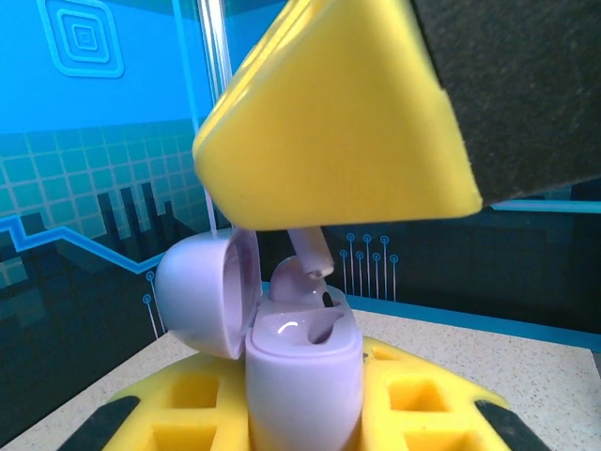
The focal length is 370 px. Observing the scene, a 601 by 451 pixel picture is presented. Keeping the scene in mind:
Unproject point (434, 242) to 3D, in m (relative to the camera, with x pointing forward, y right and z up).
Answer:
(0.690, 0.253, -0.034)

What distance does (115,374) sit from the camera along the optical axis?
0.61 m

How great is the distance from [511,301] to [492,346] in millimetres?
113

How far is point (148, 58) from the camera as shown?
66.0 centimetres

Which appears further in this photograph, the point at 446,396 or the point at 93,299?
the point at 93,299

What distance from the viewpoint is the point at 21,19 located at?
49.1 cm

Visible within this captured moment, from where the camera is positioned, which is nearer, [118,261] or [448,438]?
[448,438]

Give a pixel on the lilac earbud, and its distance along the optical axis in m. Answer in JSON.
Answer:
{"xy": [300, 273], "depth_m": 0.079}

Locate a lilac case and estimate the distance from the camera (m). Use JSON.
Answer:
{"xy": [301, 376], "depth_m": 0.053}

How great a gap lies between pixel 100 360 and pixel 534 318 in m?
0.75

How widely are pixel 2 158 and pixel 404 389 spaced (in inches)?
23.42

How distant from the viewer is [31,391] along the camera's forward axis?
518 millimetres

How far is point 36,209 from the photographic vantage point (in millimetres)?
515

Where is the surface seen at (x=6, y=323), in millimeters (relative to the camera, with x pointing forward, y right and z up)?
(489, -398, -133)

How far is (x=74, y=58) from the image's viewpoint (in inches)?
21.70

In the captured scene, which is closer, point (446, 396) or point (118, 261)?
point (446, 396)

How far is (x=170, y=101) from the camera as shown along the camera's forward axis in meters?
0.71

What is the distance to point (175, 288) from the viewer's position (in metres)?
0.06

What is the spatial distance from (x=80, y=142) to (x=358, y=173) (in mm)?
636
